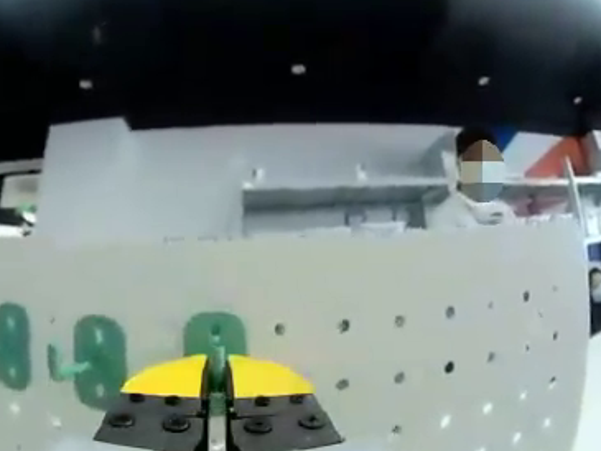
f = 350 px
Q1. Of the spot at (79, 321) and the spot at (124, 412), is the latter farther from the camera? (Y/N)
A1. N

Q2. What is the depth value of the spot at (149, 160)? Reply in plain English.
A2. The estimated depth of the spot at (149, 160) from the camera is 2.61 meters.

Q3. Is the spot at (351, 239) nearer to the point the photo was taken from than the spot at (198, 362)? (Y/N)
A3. N

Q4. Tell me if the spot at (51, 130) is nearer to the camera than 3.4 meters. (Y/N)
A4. Y

